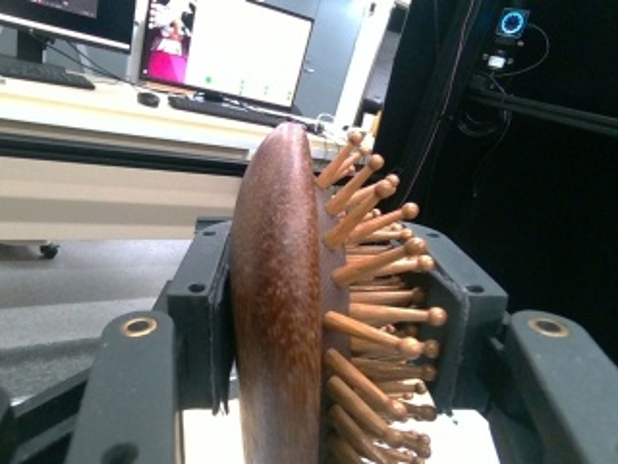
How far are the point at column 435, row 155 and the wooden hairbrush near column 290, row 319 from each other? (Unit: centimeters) 136.2
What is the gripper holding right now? A wooden hairbrush
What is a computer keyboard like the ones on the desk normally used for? Typing on a computer
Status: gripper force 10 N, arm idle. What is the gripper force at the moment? The gripper force is 10 N.
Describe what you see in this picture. A dark robot gripper holds a wooden hairbrush with wooden bristles in front of a desk with computer monitors and keyboards.
